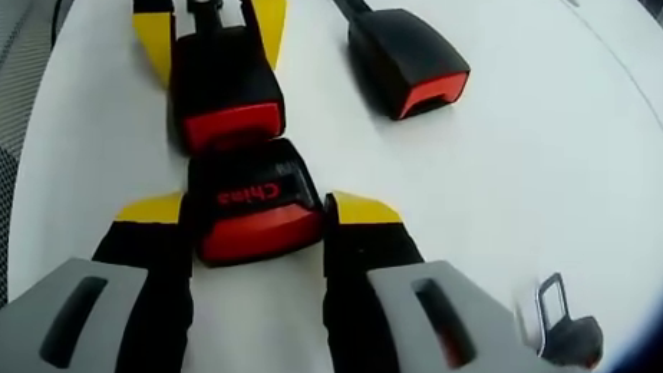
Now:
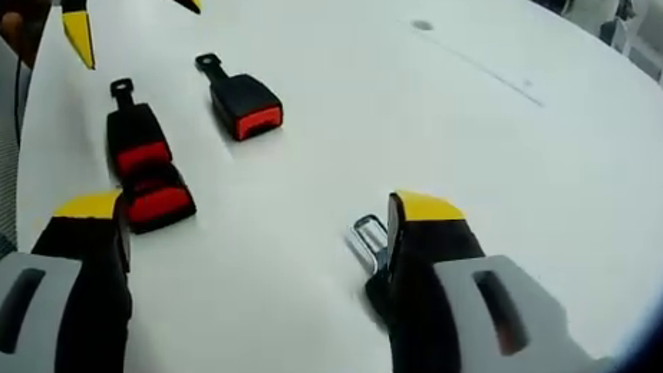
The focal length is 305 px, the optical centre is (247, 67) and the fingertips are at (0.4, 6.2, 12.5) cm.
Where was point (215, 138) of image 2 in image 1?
[355, 102]
